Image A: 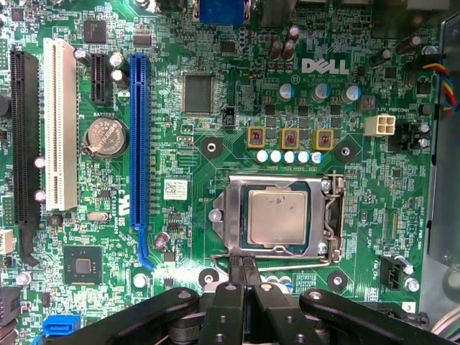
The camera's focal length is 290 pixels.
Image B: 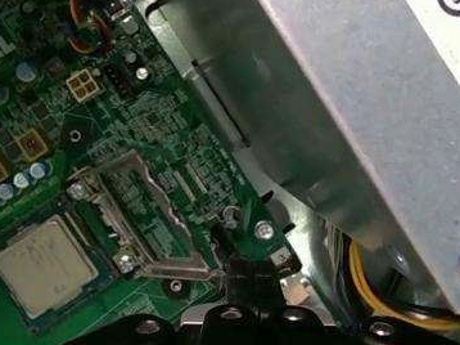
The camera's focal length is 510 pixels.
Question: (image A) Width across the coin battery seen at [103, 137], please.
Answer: Roughly 0.023 m.

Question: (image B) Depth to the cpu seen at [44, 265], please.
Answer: Roughly 0.203 m.

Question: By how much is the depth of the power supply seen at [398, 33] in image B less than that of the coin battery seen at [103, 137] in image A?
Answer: 0.078 m.

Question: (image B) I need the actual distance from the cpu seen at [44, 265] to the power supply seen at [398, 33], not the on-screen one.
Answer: Roughly 0.177 m.

